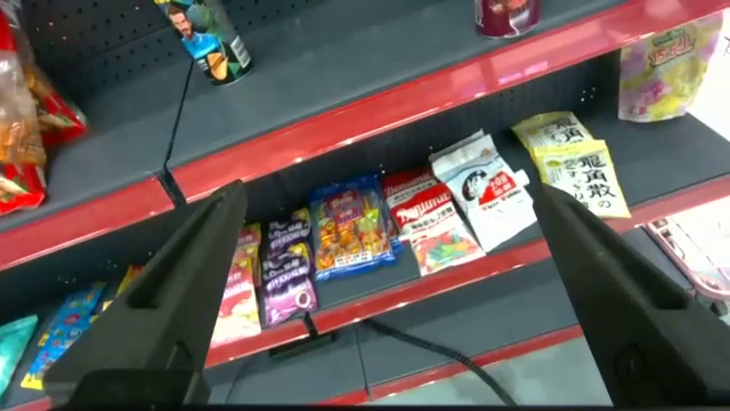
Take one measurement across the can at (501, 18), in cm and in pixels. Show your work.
Real span ≈ 6.1 cm
Endpoints: (476, 18), (538, 18)
Span in pixels = 538 − 476 = 62 px
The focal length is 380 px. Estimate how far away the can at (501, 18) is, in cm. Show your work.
Depth = focal length × real span / span in pixels = 380 × 6.1 / 62 = 37.4 cm
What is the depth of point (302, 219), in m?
0.857
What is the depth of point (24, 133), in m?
0.486
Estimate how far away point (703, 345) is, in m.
0.069
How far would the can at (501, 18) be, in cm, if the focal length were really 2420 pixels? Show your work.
Depth = focal length × real span / span in pixels = 2420 × 6.1 / 62 = 238.1 cm
